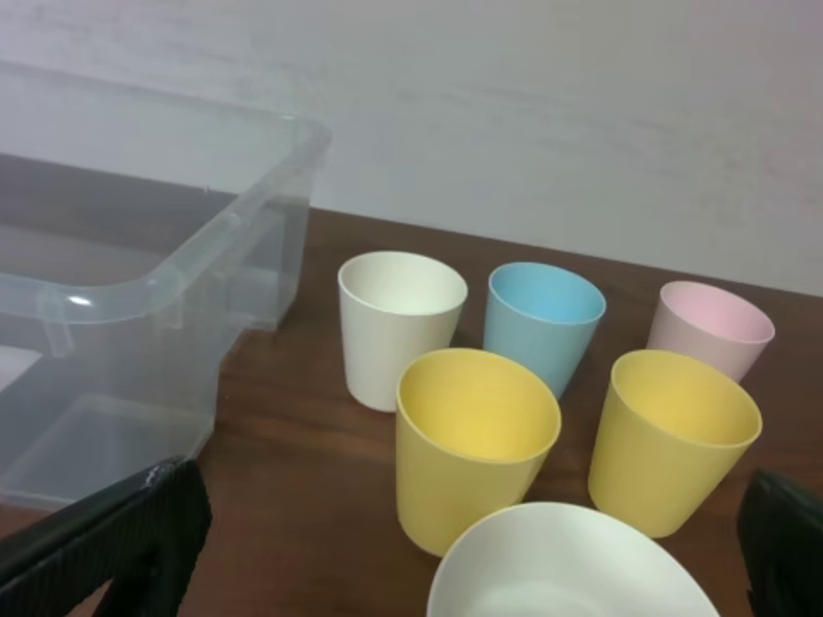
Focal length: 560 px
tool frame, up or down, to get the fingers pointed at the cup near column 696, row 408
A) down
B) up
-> A
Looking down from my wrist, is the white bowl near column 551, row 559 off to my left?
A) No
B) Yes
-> A
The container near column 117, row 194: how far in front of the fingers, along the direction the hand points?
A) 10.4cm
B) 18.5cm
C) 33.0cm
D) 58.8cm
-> C
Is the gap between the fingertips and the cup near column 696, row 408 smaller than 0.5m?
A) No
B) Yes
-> B
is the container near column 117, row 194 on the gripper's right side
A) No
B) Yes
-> A
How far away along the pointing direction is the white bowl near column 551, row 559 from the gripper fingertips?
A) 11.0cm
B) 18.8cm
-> A
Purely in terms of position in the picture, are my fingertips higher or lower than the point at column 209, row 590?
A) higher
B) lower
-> A
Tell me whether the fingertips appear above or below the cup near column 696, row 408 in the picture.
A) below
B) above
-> A
